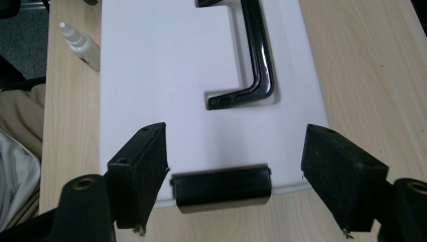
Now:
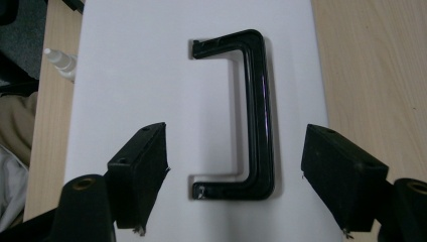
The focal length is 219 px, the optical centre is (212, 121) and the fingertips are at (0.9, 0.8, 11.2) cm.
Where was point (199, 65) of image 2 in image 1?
[205, 11]
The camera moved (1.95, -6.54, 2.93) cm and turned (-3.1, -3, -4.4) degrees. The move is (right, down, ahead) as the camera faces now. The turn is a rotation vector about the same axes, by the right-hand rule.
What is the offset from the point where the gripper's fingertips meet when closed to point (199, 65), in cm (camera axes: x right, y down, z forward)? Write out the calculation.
Same point in image 1: (205, 11)
Lens distortion: small
With the camera's turn undone = (205, 11) rotated by (3.1, 3, 4.4) degrees = (226, -4)
Shift in y = -4 − 65 = -69 px
Pixels from centre = -4 − 121 = -125 px
Depth = (focal length × move down − pixels from centre × move ahead) ÷ shift = (219 × (-6.54) − (-125) × 2.93) ÷ (-69) = (-1432.26 − (-366.25)) ÷ (-69) = -1066.01 ÷ (-69) = 15.4 cm
Right of the camera = (x − centre x) × depth ÷ focal length = (199 − 212) × 15.4 ÷ 219 = -0.9 cm
Down from the camera = (y − centre y) × depth ÷ focal length = (65 − 121) × 15.4 ÷ 219 = -3.9 cm
Offset = (right, down, depth) − fingertips = (-0.9, -3.9, 15.4) − (0.9, 0.8, 11.2) = (-1.8, -4.7, 4.2) cm
Between the fingers? no
